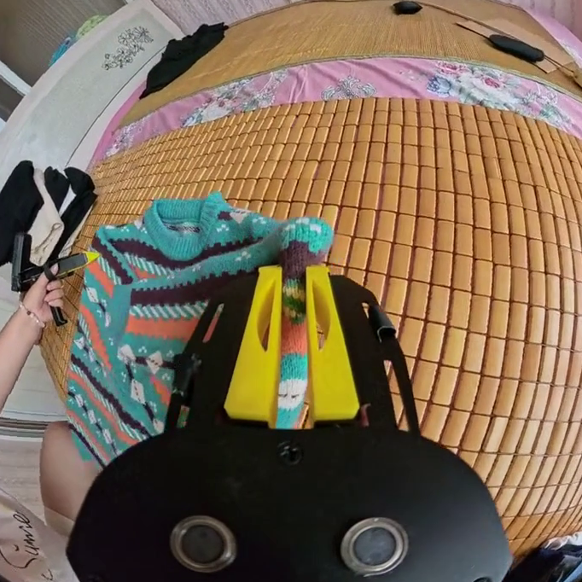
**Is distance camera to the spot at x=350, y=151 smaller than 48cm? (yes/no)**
yes

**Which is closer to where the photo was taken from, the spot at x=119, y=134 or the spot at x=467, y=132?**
spot at x=467, y=132

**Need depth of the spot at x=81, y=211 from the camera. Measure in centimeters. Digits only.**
59.5

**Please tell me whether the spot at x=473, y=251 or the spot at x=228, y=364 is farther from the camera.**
spot at x=473, y=251

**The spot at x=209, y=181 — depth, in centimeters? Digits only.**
41.8

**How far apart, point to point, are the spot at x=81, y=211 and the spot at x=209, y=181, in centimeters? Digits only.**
58.1

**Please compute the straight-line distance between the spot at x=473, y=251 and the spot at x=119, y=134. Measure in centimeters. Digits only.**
139.3

